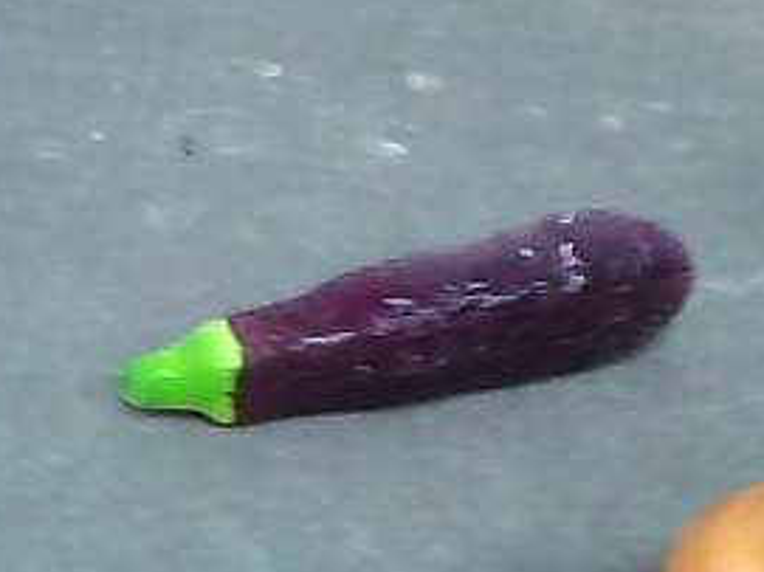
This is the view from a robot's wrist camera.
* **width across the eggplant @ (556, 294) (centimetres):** 3.8
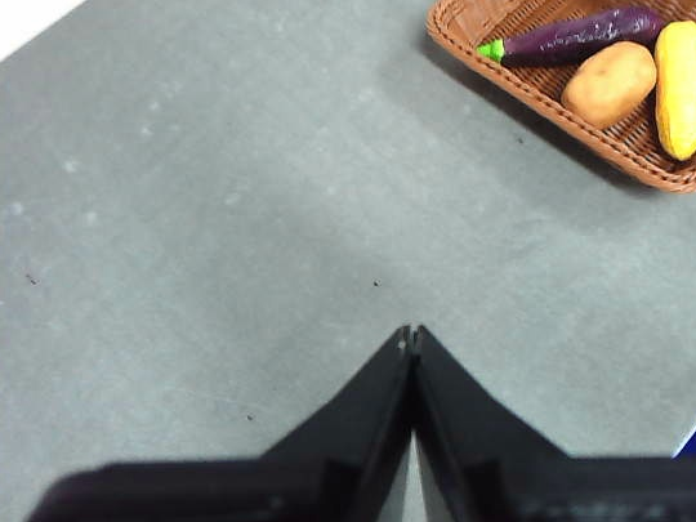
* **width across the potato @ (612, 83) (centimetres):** 5.6
